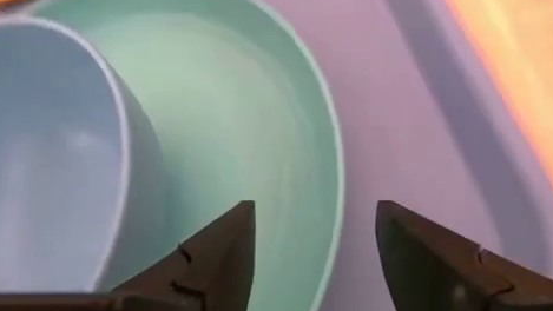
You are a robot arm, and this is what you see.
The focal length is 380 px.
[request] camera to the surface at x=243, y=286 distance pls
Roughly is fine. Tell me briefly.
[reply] About 9 centimeters from the camera.
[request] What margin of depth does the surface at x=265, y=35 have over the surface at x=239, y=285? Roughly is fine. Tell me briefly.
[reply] About 13 centimeters further away.
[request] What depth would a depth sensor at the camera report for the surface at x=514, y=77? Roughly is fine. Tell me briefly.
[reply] About 19 centimeters from the camera.
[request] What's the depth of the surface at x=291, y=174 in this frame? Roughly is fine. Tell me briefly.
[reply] Roughly 20 centimeters from the viewpoint.
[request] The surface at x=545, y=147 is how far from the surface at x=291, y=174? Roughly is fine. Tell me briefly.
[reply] They're about 12 centimeters apart.
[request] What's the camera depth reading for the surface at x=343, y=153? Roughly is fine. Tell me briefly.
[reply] 20 centimeters.
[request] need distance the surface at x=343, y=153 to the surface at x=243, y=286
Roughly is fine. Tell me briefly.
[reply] Approximately 12 centimeters.
